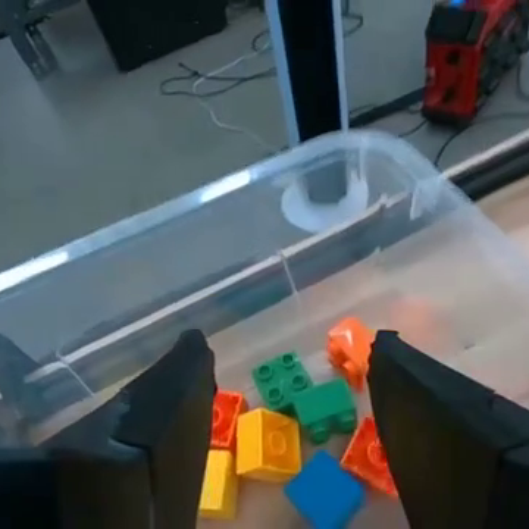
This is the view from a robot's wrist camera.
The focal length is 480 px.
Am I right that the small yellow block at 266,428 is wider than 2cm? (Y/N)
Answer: Y
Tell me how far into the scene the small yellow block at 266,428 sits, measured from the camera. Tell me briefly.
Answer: 26.5cm from the camera.
